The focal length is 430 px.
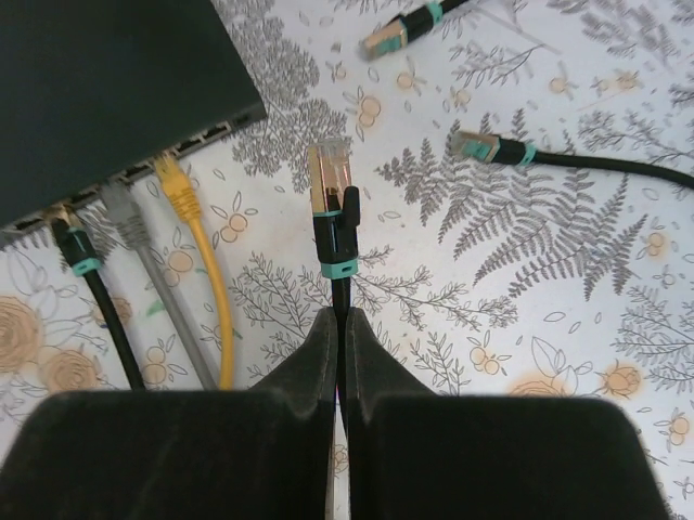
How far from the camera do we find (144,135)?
0.656 ft

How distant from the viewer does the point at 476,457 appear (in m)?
0.03

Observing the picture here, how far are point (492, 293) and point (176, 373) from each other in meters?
0.18

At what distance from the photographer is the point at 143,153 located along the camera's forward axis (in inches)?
7.87

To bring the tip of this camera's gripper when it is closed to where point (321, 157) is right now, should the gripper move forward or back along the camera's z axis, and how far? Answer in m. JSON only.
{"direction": "back", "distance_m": 0.018}

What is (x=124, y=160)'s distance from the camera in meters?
0.20

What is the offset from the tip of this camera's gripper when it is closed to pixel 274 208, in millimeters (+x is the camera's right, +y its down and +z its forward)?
(-37, -49, 79)

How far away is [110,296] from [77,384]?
0.05m

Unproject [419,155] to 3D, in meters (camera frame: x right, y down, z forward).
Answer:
(0.039, -0.060, 0.234)

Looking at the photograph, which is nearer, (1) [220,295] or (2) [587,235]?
(1) [220,295]

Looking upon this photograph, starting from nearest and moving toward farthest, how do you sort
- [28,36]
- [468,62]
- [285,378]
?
1. [285,378]
2. [28,36]
3. [468,62]

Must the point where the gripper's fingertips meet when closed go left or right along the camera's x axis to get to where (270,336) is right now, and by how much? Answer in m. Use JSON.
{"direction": "left", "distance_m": 0.040}

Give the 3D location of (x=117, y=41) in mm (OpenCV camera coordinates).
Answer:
(-108, -105, 198)

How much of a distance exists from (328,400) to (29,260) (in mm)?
219

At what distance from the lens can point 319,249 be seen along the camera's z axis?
0.14 meters

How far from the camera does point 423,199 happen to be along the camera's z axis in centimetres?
23.4

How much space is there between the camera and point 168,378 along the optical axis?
22.4cm

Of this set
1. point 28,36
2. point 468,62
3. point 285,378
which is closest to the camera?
point 285,378

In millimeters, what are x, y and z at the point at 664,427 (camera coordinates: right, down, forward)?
(184, 94, 244)

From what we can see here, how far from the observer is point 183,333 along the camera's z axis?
218mm

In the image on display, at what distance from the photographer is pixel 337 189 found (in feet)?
0.44

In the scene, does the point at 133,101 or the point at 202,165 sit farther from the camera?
the point at 202,165

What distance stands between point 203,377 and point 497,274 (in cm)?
16.7

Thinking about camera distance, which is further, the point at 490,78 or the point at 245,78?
the point at 490,78

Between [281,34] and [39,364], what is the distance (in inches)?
8.53

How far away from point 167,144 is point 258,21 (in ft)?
0.29

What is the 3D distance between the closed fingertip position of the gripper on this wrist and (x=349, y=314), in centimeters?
1.5
